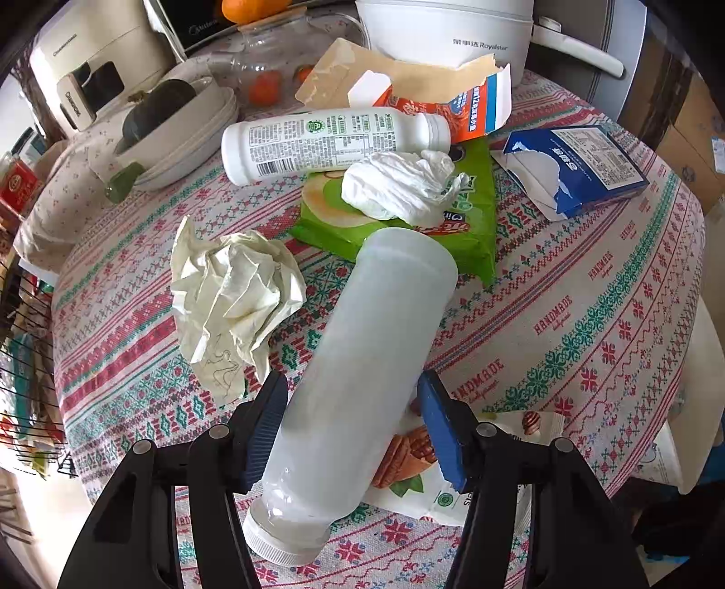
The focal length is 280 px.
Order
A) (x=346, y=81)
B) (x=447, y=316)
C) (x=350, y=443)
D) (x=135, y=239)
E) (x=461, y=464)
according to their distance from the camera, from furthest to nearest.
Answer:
(x=135, y=239) → (x=346, y=81) → (x=447, y=316) → (x=350, y=443) → (x=461, y=464)

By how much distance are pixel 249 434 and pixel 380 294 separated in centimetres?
6.6

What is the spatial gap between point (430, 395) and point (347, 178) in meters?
0.120

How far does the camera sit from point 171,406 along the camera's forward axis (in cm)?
15.1

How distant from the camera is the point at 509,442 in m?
0.067

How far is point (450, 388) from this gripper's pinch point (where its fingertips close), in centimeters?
5.1

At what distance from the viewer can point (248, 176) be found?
17.2 centimetres

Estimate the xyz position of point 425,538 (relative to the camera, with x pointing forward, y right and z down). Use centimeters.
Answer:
(10.4, 3.7, 12.1)

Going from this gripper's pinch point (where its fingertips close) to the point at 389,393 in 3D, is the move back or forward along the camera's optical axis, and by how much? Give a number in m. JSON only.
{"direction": "back", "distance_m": 0.034}

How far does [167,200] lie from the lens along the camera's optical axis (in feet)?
0.780

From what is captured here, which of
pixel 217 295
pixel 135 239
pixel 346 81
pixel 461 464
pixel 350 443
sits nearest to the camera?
pixel 461 464

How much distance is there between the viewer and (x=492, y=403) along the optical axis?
0.422ft

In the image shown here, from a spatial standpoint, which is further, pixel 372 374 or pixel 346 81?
pixel 346 81

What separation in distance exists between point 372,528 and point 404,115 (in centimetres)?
25.6

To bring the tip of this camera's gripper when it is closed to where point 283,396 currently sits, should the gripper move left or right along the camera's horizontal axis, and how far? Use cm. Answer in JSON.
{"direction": "left", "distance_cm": 2.8}

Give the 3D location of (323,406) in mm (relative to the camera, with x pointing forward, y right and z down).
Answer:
(94, -11, 35)

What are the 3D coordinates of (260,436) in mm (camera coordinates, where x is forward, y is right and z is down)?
(80, -30, 42)

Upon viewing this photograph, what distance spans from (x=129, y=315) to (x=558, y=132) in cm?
42.2

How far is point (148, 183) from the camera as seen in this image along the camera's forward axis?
21.7cm

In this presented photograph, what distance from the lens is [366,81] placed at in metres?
0.186

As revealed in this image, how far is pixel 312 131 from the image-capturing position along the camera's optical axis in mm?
155

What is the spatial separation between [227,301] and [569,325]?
7.91 inches

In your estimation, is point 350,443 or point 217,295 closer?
point 350,443

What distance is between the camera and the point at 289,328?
0.161m

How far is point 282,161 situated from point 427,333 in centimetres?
14.6

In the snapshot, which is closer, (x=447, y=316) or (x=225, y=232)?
(x=447, y=316)

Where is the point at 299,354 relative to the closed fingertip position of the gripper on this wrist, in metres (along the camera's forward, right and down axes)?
(0.024, -0.031, -0.007)
